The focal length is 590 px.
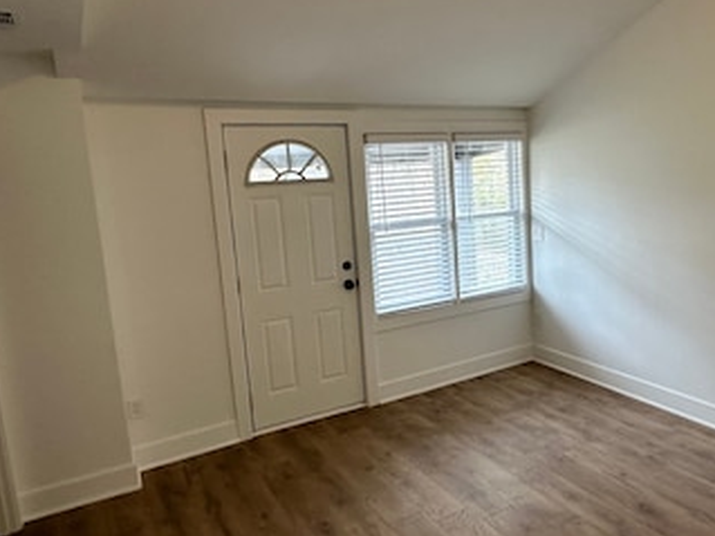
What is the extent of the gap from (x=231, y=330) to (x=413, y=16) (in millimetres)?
2112

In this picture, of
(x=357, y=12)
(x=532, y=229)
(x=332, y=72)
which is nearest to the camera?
(x=357, y=12)

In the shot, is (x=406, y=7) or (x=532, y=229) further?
(x=532, y=229)

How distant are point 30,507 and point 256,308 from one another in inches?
58.2

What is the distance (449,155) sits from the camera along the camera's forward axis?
168 inches

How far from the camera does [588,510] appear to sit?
2.63m

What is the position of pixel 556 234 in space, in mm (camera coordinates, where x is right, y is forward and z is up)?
(1563, 4313, 261)

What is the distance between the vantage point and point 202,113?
358 cm

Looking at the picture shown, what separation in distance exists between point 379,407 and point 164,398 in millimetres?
1375

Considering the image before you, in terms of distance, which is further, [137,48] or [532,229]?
[532,229]

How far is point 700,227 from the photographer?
3.16 metres

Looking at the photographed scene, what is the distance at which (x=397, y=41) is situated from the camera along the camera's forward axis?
3214 millimetres

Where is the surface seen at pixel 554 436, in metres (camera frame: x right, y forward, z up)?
(1.21, 3.40, -1.01)

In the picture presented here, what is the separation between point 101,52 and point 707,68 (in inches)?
123

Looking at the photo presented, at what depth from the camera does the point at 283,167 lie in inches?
150

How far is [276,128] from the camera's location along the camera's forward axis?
3.77 metres

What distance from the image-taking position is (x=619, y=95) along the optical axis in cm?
356

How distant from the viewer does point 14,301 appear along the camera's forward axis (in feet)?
10.3

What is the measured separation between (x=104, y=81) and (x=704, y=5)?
10.6 ft

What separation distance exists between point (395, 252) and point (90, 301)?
1899 millimetres

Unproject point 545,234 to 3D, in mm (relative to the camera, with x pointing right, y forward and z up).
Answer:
(1515, 4437, 268)

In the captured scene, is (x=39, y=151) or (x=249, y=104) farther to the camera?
(x=249, y=104)

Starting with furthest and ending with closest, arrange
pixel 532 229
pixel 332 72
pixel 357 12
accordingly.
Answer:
pixel 532 229 → pixel 332 72 → pixel 357 12
